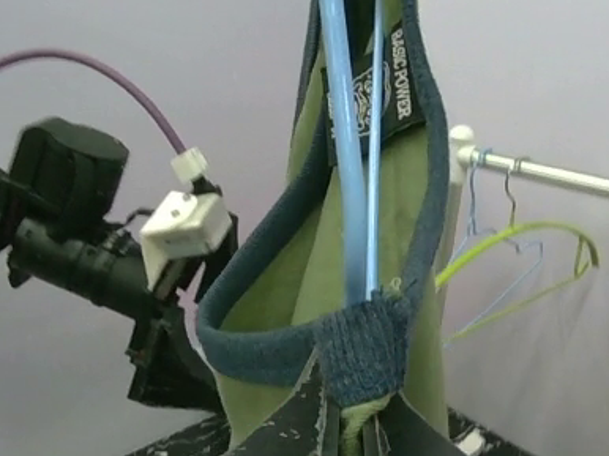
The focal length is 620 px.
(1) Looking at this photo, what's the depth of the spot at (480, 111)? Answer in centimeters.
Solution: 96.2 cm
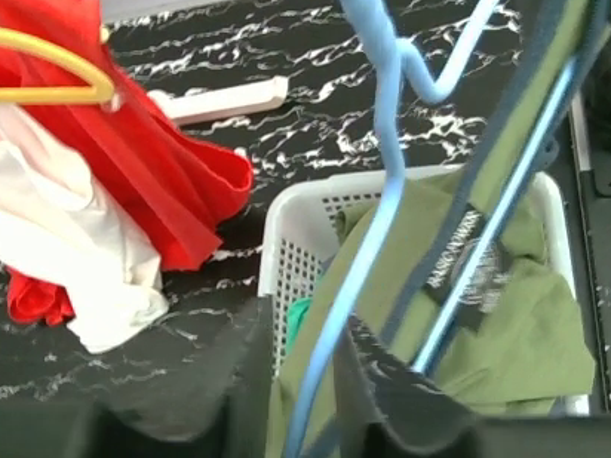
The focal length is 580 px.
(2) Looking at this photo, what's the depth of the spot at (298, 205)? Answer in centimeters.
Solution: 56.5 cm
